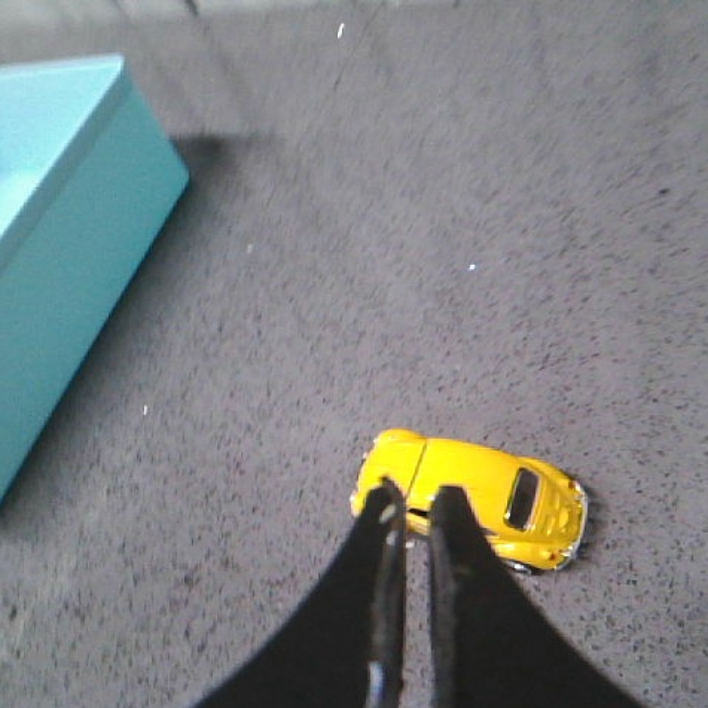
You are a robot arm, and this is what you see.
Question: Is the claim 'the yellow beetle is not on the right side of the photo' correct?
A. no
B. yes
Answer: A.

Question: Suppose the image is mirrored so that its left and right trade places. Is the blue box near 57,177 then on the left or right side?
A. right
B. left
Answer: A.

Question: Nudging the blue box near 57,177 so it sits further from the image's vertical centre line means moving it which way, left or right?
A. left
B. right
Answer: A.

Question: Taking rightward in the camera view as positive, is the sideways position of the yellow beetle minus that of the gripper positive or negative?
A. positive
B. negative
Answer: A.

